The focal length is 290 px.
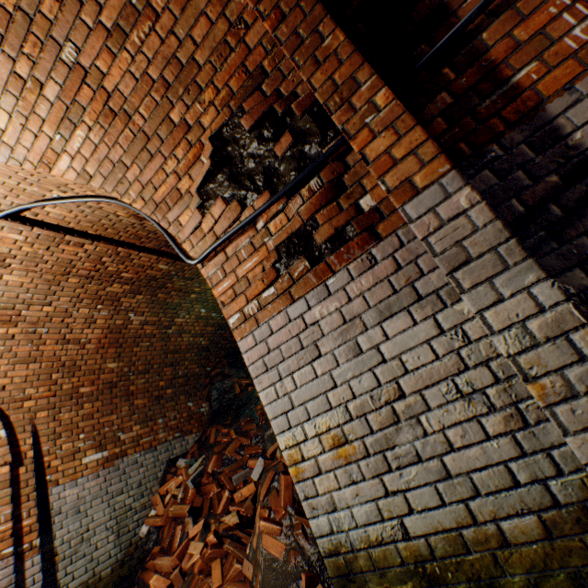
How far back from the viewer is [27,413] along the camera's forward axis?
14.4 ft

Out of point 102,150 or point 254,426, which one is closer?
point 102,150

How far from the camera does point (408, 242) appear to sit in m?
1.50

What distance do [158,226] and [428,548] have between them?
2782 mm

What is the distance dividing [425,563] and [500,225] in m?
1.50

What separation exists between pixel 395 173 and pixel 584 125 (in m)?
0.73

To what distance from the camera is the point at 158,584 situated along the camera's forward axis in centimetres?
334

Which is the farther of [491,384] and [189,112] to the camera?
[189,112]

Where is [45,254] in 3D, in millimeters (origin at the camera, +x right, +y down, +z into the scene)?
(-3181, -500, 3764)

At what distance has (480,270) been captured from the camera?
44.7 inches

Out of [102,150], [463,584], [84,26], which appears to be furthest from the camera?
[102,150]

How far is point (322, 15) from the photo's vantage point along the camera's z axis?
1.49m

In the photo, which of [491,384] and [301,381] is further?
[301,381]

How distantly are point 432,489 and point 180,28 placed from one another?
9.79 ft

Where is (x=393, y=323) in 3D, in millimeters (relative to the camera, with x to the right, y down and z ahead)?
(509, 152, 1501)

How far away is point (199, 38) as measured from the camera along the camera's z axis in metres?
1.89

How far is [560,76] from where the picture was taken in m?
1.23

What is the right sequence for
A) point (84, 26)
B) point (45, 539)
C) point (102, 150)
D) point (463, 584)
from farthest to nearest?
point (45, 539)
point (102, 150)
point (84, 26)
point (463, 584)

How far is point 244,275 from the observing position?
204 cm

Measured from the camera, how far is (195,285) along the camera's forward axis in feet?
19.1

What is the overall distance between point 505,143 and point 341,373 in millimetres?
1341

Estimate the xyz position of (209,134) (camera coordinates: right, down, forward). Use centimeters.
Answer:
(-58, -111, 204)

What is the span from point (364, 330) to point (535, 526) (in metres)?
1.00
